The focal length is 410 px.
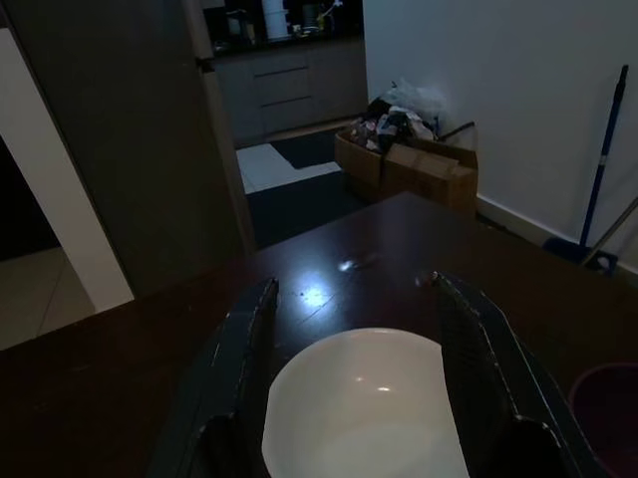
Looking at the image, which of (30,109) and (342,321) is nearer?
(342,321)

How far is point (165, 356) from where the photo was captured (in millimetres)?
407

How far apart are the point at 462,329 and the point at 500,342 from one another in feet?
0.040

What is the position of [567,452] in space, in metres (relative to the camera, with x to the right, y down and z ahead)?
(0.036, 0.032, 0.061)

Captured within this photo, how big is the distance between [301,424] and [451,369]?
233 mm

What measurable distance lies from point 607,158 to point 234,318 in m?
1.484

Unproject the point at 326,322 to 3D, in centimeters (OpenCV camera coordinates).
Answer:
(0.2, 8.4, 42.4)

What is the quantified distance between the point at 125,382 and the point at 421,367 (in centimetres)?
27.2

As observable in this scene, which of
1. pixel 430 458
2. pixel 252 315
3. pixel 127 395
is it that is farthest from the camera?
pixel 127 395

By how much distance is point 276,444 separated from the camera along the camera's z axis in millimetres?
268

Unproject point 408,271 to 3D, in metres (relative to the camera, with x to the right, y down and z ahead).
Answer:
(0.098, 0.037, 0.483)

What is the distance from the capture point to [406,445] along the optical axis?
29.5cm

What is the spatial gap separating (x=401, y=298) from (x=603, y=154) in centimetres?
114.8

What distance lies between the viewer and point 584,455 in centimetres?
6.2

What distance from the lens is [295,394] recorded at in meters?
0.305

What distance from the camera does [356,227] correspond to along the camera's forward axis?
22.99 inches

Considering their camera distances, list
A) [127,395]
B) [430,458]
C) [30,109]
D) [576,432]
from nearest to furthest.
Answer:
[576,432]
[430,458]
[127,395]
[30,109]

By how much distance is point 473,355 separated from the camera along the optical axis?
0.271ft

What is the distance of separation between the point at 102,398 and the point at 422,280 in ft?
1.114

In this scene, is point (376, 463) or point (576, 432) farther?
point (376, 463)

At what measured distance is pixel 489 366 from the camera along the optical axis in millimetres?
75

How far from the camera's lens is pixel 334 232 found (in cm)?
57.9

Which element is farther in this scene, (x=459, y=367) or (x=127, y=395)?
(x=127, y=395)
